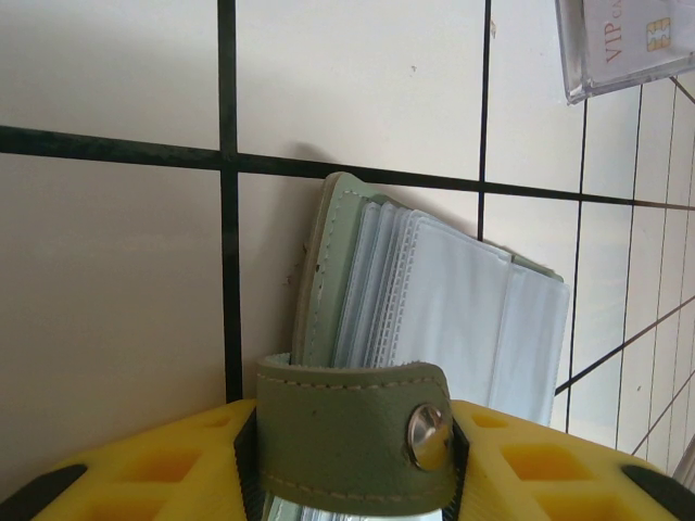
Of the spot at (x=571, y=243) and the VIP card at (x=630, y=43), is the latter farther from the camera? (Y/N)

N

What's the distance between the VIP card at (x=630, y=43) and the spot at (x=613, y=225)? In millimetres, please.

That's roughly 113mm.

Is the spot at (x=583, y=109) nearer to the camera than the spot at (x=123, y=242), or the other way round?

That would be the spot at (x=123, y=242).

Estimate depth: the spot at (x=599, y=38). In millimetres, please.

The depth is 195mm.

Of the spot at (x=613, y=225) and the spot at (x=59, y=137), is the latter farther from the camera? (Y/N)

N

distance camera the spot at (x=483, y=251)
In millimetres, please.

The camera is 149mm from the spot at (x=483, y=251).

